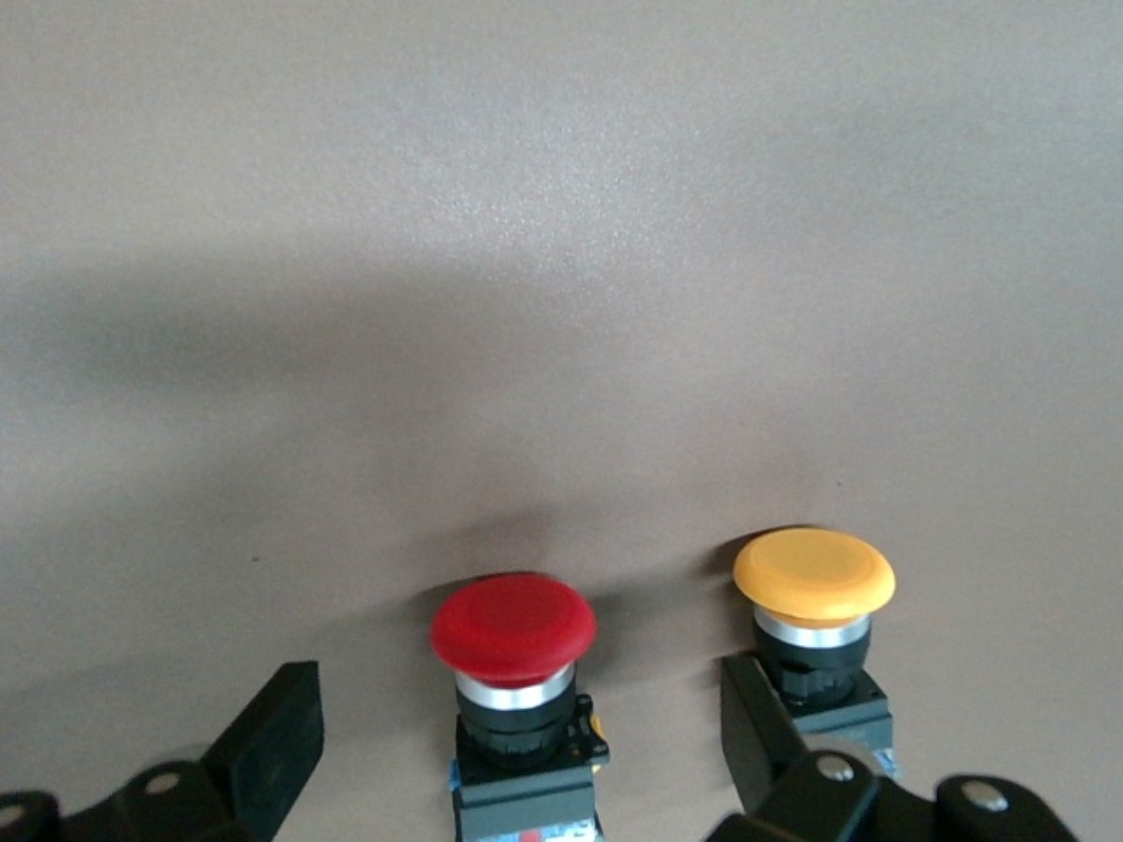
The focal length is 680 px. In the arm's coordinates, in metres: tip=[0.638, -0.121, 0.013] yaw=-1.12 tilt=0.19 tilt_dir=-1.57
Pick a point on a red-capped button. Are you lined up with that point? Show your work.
Red-capped button: pixel (509, 630)
Where the gripper would land: (520, 670)
Error right in the image ~ -0.002 m
Error up in the image ~ 0.013 m
Image right, in the arm's axes = (cos(yaw), sin(yaw)) = (cos(-1.12), sin(-1.12)) = (0.436, -0.900)
Image up, in the arm's axes = (-sin(yaw), cos(yaw)) = (0.900, 0.436)
Move = error right * image right + error up * image up = -0.002 * (0.436, -0.900) + 0.013 * (0.900, 0.436) = (0.011, 0.007) m
Goal = tip + move = (0.638, -0.121) + (0.011, 0.007) = (0.649, -0.114) m
Distance to move = sqrt(0.011**2 + 0.007**2) = 0.013 m
Lined up (within 0.02 m)? 0.013 < 0.02, so yes
